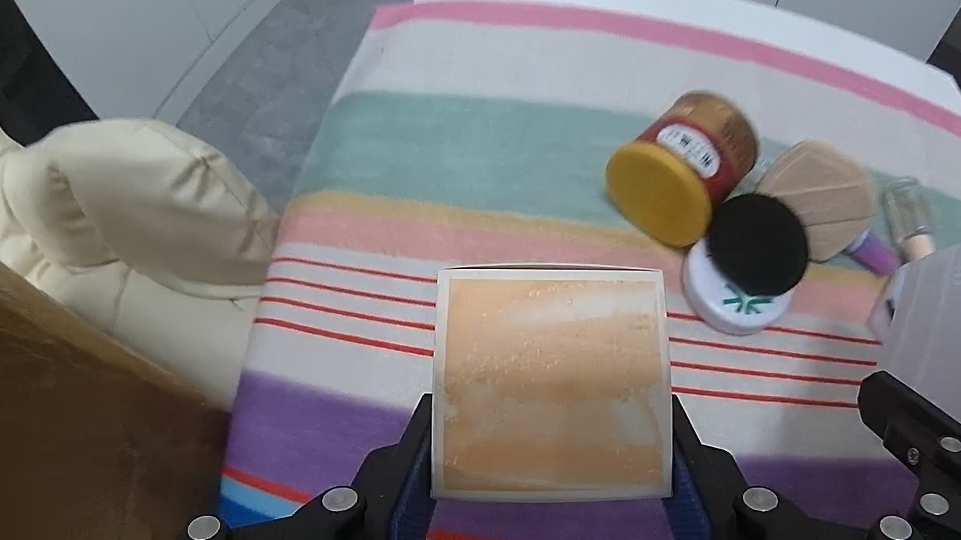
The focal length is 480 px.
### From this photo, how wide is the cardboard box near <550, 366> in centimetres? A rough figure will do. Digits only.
5

